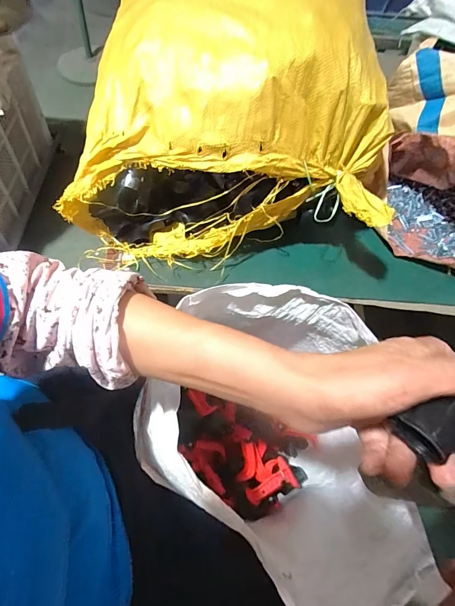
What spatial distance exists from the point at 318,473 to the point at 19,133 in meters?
1.072

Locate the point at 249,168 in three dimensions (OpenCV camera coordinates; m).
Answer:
(0.025, -0.161, 0.392)

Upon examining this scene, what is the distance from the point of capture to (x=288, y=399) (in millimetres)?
218

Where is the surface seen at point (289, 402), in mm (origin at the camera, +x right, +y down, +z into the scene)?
(36, 59, 219)

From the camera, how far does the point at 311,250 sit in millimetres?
525

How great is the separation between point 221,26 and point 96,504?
20.22 inches

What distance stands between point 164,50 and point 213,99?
7.4 cm

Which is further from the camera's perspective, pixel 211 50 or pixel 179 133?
pixel 179 133

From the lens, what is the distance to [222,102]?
13.80 inches

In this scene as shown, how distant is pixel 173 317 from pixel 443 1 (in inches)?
27.64

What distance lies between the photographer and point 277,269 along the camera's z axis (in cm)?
51.3

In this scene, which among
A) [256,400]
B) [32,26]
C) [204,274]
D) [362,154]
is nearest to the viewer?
[256,400]

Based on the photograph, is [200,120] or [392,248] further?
[392,248]

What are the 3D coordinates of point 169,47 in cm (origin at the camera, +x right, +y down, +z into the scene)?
(-6.2, -27.5, 33.3)

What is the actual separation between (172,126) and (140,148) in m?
0.050

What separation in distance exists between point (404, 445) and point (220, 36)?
15.40 inches

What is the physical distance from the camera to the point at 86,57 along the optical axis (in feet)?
2.984

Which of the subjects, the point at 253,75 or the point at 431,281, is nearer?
the point at 253,75

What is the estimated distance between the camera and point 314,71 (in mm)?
334

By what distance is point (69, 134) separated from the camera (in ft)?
3.501

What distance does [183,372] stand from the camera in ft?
0.820

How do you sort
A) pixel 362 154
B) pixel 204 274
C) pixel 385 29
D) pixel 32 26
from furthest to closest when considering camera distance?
pixel 32 26, pixel 385 29, pixel 204 274, pixel 362 154

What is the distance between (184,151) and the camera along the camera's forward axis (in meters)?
0.387
